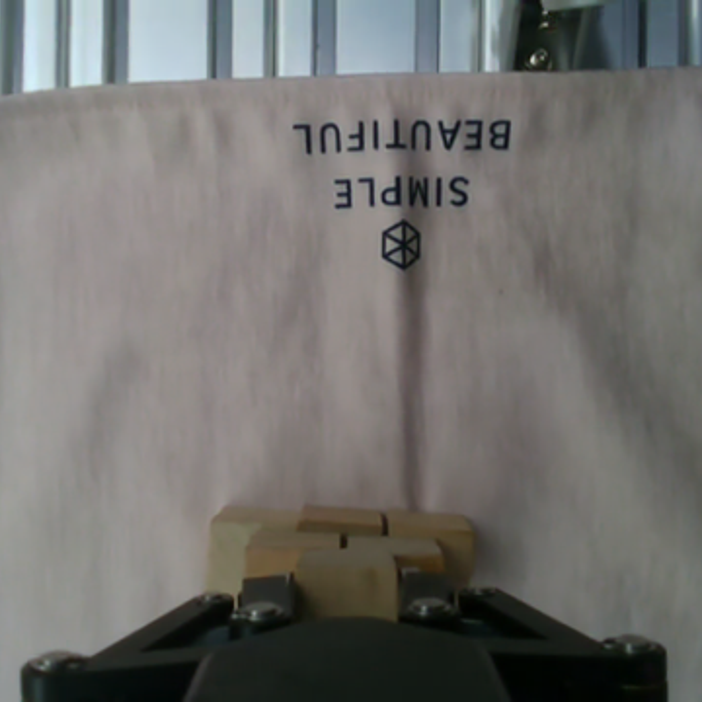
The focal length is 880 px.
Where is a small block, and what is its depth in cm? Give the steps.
Pixel: (336, 519)
Edge pixels: (301, 518), (383, 523)
Apparent span = √((383 − 301)² + (523 − 518)²) = 82 px
Real span ≈ 2.9 cm
Distance from the camera = focal length × real span / apparent span = 880 × 2.9 / 82 = 31.1 cm
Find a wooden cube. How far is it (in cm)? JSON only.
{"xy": [279, 546], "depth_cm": 24.6}
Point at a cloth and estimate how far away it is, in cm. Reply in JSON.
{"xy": [88, 338], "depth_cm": 33.5}
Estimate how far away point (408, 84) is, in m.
0.331
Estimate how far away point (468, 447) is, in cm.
33.6
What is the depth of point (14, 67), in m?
0.339
